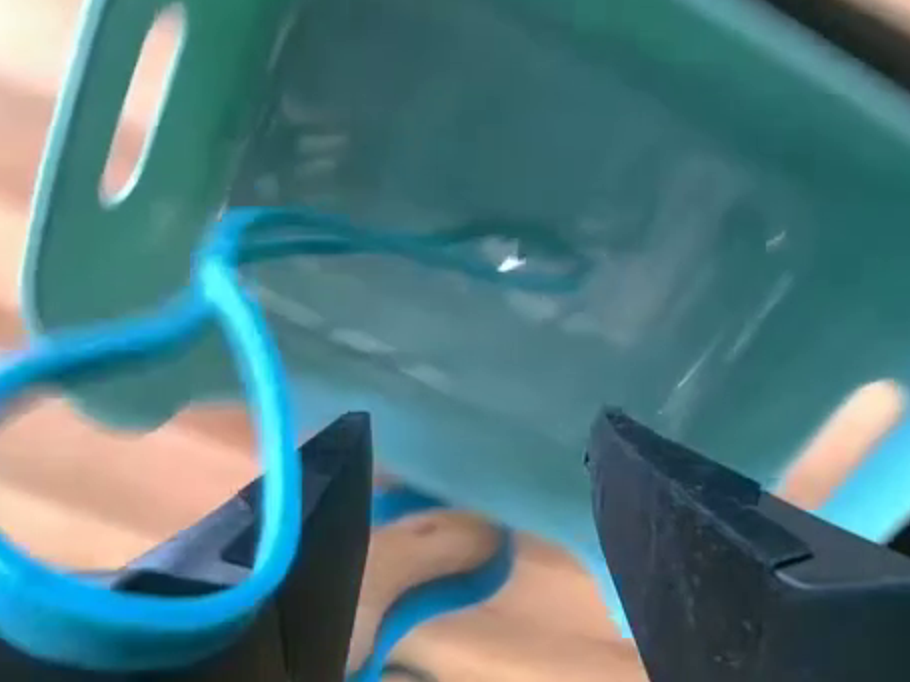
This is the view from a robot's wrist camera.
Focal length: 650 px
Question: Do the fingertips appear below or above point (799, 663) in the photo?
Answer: Above.

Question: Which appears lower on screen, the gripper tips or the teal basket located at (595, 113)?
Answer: The gripper tips.

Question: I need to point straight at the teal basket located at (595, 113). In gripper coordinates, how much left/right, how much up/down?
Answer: 0.026 m to the right; 0.050 m up.

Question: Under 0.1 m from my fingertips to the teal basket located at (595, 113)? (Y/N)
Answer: Y.

